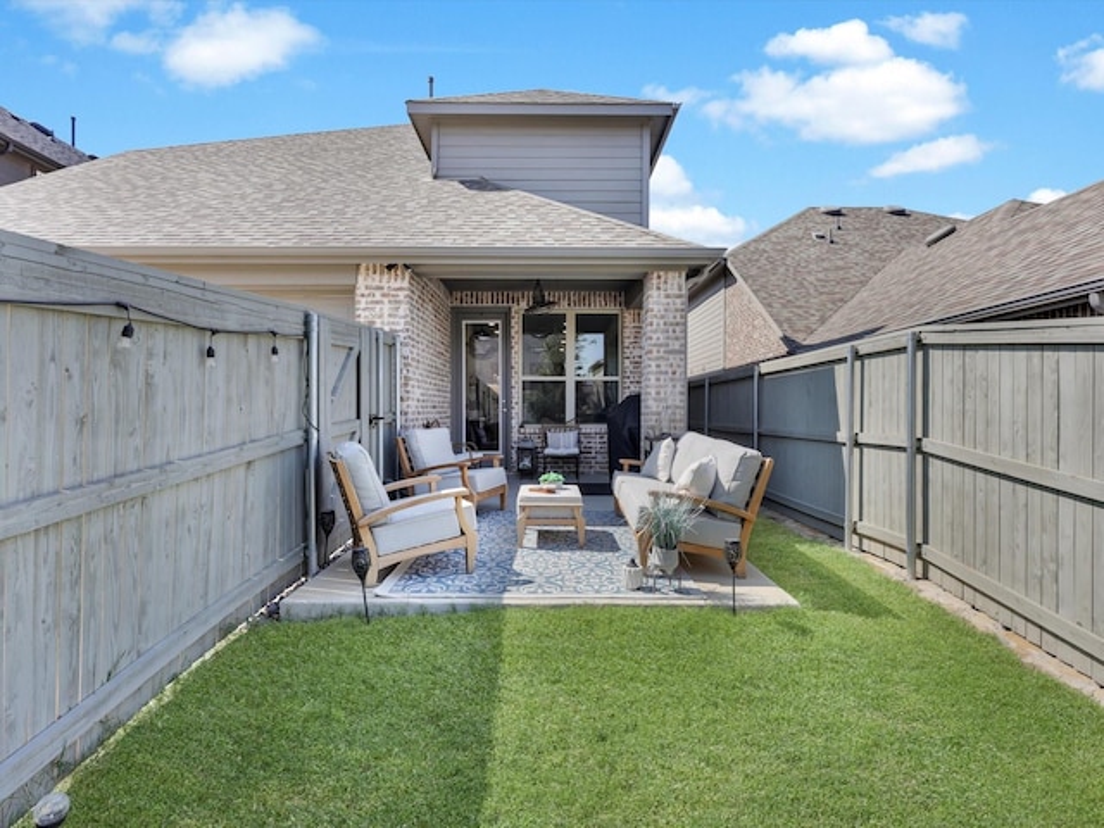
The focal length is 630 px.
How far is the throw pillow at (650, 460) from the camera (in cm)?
674.4
